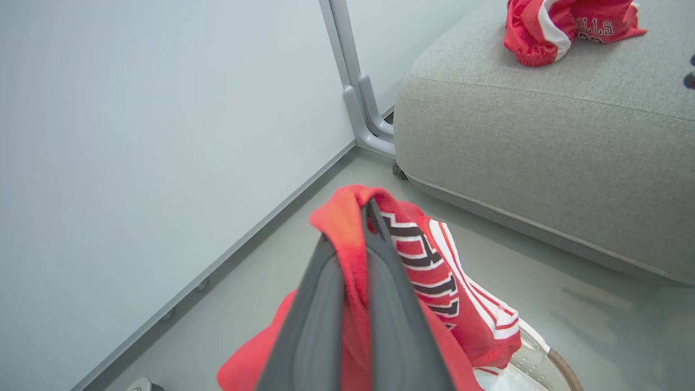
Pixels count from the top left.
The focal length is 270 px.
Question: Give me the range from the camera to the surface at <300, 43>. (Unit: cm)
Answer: roughly 56.5 centimetres

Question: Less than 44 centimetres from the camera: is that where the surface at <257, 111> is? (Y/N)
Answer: N

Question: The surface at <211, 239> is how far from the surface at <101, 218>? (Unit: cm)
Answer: roughly 19.9 centimetres

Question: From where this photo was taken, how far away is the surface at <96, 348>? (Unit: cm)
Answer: roughly 46.6 centimetres

